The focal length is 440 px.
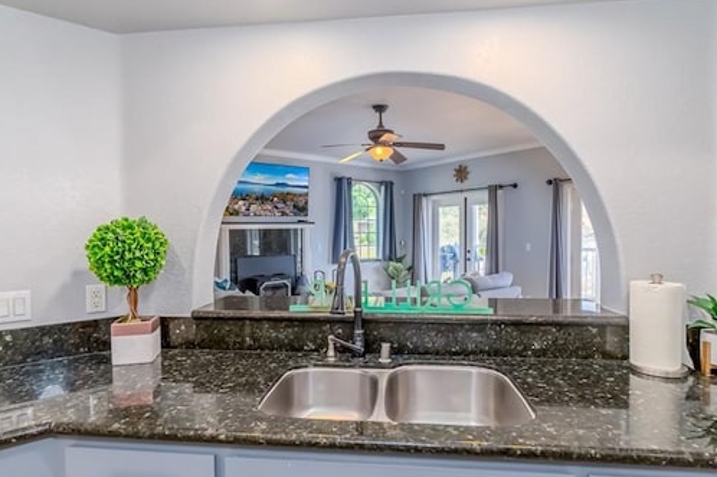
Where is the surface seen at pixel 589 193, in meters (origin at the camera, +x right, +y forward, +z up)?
(0.88, 1.66, 0.17)

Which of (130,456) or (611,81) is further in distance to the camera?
(611,81)

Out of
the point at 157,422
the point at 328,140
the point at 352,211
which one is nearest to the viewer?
the point at 157,422

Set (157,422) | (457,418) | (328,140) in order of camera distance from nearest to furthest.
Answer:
(157,422) < (457,418) < (328,140)

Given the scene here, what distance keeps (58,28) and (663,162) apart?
7.58 ft

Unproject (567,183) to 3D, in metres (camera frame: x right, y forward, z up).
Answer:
(2.69, 5.59, 0.70)

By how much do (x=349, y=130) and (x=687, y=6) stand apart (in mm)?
3776

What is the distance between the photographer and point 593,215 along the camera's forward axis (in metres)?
1.69

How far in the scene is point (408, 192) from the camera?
798 cm

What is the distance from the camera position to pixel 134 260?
5.18 ft

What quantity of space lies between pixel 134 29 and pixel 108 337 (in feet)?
4.08

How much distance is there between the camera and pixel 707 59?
1.54m

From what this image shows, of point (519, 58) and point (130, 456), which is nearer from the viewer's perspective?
point (130, 456)

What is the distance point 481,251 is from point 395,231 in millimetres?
1635

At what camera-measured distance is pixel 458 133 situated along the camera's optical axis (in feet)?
17.4

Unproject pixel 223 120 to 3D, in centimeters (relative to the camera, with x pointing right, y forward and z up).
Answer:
(-54, 177, 47)

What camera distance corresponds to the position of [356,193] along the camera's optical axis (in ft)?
24.6

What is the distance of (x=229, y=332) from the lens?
5.81 feet

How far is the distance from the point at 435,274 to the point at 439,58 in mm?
6178

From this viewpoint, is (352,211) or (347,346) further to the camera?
(352,211)

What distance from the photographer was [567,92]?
63.4 inches

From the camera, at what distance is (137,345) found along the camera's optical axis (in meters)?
1.61

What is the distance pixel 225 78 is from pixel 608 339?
1.79m
